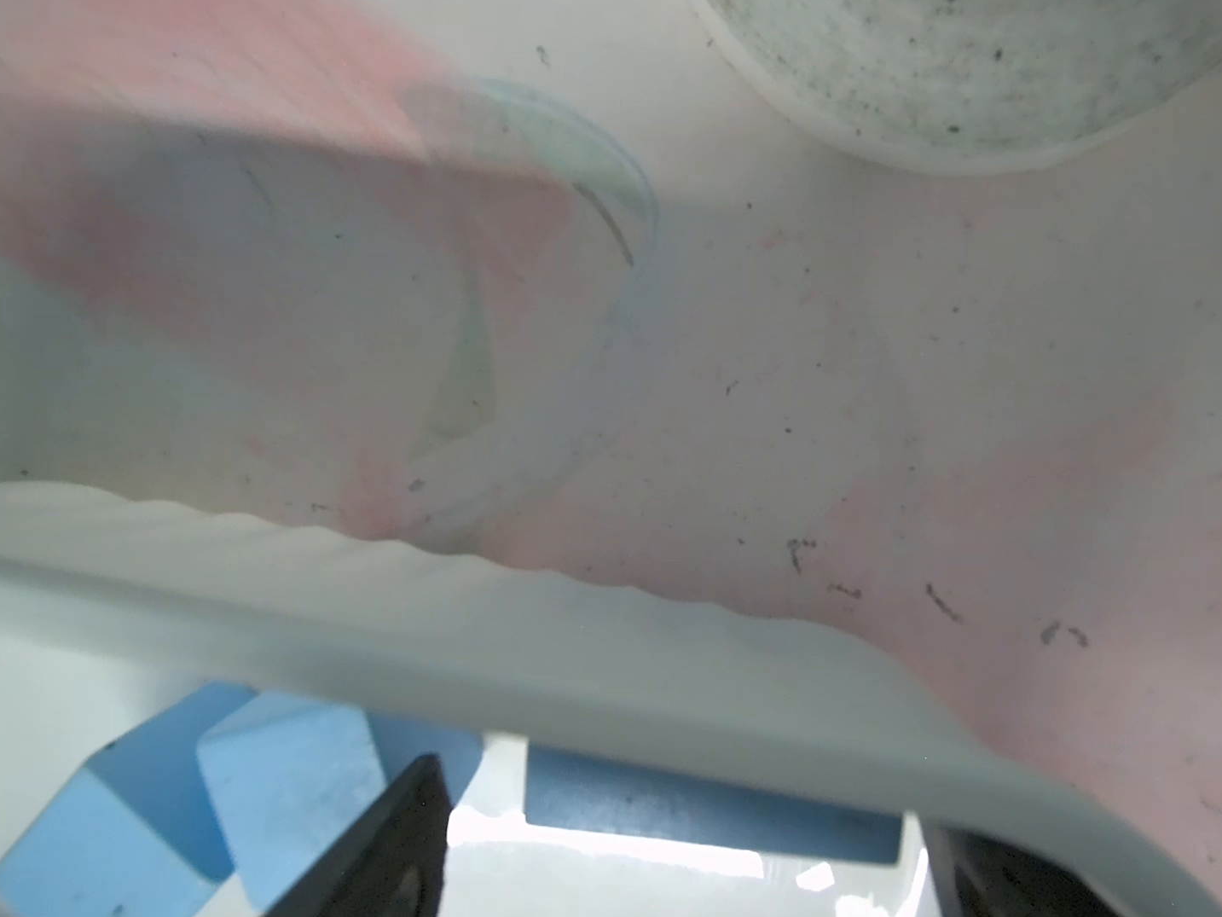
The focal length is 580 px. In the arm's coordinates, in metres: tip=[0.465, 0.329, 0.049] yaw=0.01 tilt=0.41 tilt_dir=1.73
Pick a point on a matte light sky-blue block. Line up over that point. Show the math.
Matte light sky-blue block: at (118, 862)
Going straight down, the gripper lands at: (673, 775)
Error right in the picture ≈ -0.094 m
Error up in the picture ≈ -0.016 m
Picture right, in the arm's axes = (cos(yaw), sin(yaw)) = (cos(0.01), sin(0.01)) = (1.000, 0.010)
Picture up, in the arm's axes = (-sin(yaw), cos(yaw)) = (-0.010, 1.000)
Move = error right · picture right + error up · picture up = -0.094 · (1.000, 0.010) + (-0.016) · (-0.010, 1.000) = (-0.094, -0.017) m
Goal = tip + move = (0.465, 0.329) + (-0.094, -0.017) = (0.371, 0.312) m
Distance to move = √((-0.094)² + (-0.017)²) = 0.096 m
Lined up before the move (within 0.02 m)? 0.096 ≥ 0.02, so no
